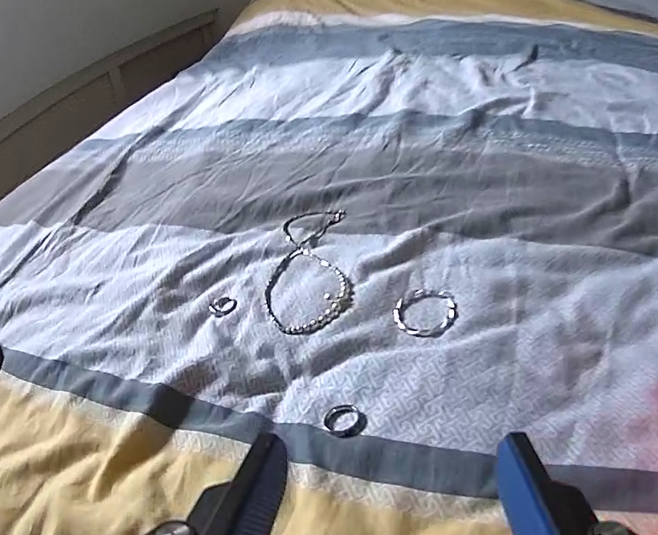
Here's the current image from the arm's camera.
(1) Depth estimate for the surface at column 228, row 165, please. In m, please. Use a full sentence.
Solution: The depth of the surface at column 228, row 165 is 0.551 m.
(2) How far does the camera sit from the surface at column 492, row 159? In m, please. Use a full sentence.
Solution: The surface at column 492, row 159 lies at roughly 0.449 m from the camera.
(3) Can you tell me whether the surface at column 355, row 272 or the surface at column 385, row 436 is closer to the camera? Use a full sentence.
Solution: Between the surface at column 355, row 272 and the surface at column 385, row 436, the one that comes first in depth is the surface at column 385, row 436.
